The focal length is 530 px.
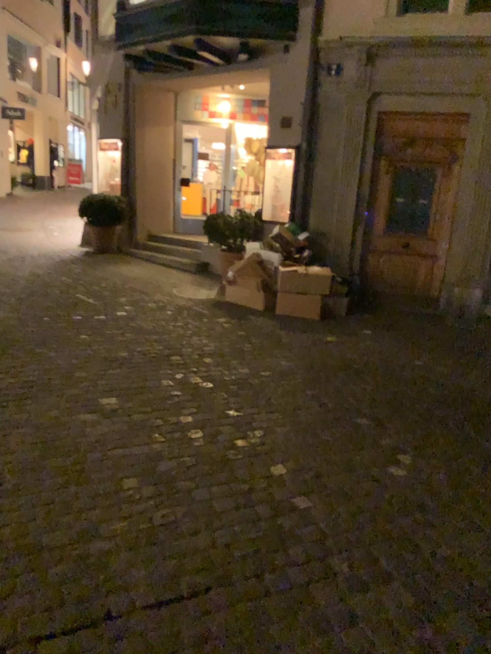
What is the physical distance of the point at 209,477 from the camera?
8.58 ft

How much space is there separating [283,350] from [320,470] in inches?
83.8

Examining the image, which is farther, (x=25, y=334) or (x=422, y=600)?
(x=25, y=334)

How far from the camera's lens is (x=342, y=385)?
4156 mm

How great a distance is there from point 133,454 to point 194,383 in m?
1.13

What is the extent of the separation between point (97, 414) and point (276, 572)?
5.33 feet

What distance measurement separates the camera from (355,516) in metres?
2.39

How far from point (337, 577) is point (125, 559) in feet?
2.60

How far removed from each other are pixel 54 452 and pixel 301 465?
4.21 ft

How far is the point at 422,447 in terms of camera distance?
320cm

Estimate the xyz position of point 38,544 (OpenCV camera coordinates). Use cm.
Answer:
(-78, 85, 203)

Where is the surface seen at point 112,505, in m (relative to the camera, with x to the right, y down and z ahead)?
(-0.57, 0.80, 2.31)

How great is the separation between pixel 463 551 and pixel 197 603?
1132 mm

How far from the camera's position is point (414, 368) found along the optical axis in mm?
4762

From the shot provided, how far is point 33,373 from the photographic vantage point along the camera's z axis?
3805 millimetres

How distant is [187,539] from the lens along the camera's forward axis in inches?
84.1

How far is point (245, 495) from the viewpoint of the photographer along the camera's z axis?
249 cm

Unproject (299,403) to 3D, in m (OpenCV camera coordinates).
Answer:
(0.38, 0.58, 3.70)

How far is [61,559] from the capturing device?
77.0 inches
